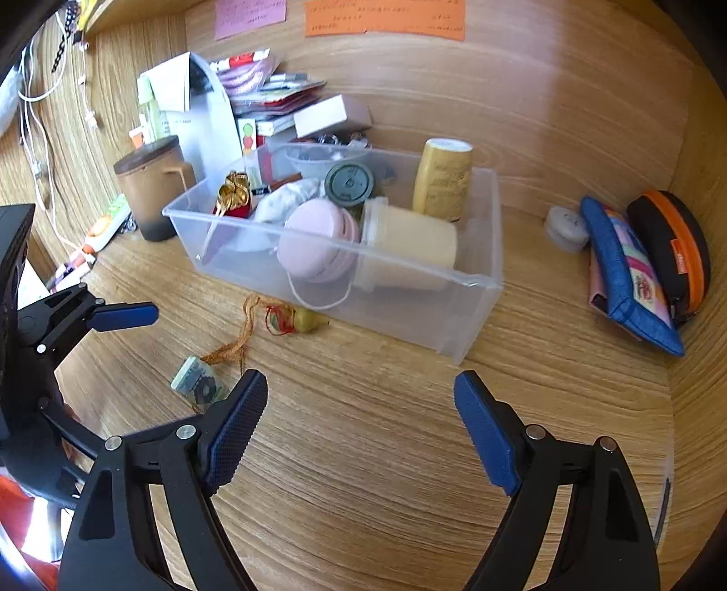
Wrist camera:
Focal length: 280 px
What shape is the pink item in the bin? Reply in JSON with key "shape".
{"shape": "round"}
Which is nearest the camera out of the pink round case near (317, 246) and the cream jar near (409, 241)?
the pink round case
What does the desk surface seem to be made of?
Wood or wood laminate
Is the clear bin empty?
No, it holds several items.
